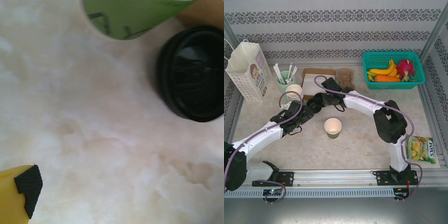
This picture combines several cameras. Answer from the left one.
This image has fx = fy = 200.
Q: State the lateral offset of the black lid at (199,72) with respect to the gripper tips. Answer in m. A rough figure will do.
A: Right: 0.06 m.
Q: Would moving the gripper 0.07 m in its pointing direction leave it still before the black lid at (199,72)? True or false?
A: True.
